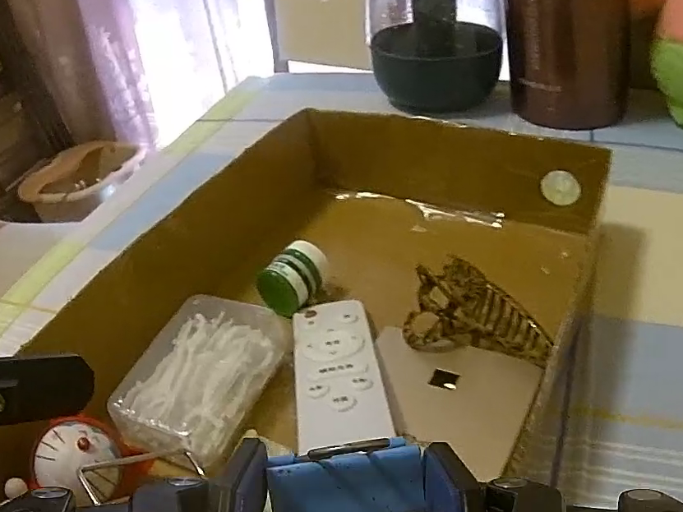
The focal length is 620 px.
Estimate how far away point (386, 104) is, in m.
0.564
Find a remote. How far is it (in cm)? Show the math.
Pixel: (339, 383)
Endpoints: (295, 381), (379, 366)
Apparent size = √((379 − 295)² + (381 − 366)²) = 85 px
Actual size ≈ 3.9 cm
Distance from the camera = focal length × actual size / apparent size = 620 × 3.9 / 85 = 28.4 cm
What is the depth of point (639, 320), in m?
0.308
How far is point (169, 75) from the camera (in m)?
1.686
